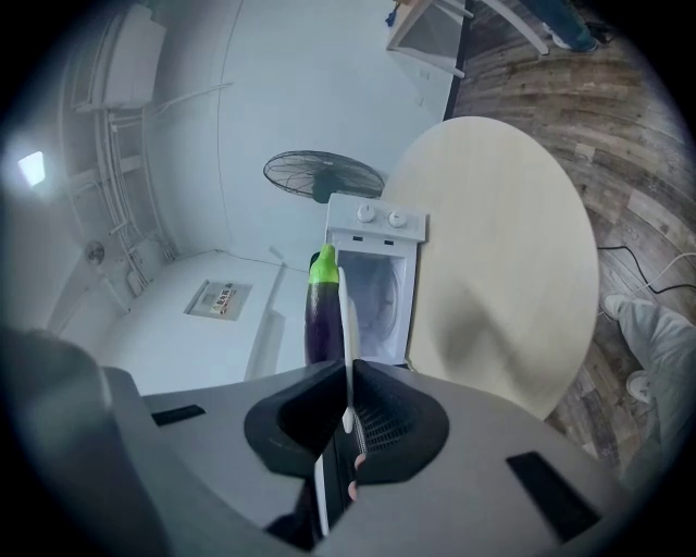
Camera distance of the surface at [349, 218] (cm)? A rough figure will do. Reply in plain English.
The camera sees the surface at [349, 218] at a depth of 34 centimetres.

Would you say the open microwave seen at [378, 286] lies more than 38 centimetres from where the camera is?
Yes

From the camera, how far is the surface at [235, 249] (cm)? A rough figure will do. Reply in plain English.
The distance from the camera to the surface at [235, 249] is 169 centimetres.

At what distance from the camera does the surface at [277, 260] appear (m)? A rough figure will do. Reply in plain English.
The camera is separated from the surface at [277, 260] by 1.76 metres.

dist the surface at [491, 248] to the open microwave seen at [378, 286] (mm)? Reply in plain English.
The vector from the surface at [491, 248] to the open microwave seen at [378, 286] has a length of 392 millimetres.

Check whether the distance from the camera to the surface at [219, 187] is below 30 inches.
No

